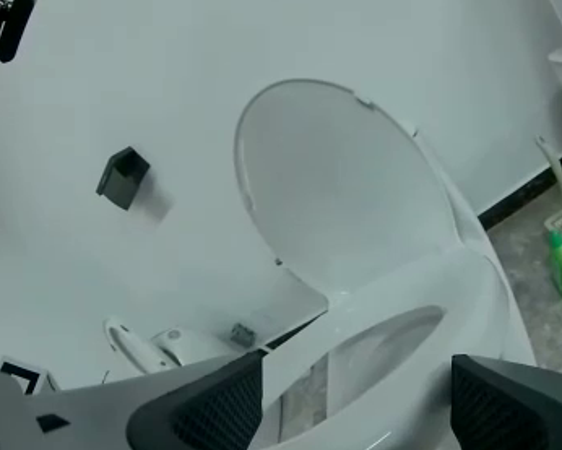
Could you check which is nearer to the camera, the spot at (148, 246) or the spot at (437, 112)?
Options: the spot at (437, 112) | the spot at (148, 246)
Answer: the spot at (437, 112)
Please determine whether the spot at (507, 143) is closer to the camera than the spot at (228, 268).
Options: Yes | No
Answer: Yes
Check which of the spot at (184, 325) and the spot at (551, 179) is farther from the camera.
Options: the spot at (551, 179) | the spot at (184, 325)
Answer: the spot at (184, 325)
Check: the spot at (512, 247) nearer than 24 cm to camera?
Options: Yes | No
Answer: No
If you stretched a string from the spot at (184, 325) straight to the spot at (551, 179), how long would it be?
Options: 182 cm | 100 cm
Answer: 182 cm
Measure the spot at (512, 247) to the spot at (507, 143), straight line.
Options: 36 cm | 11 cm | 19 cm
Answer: 36 cm
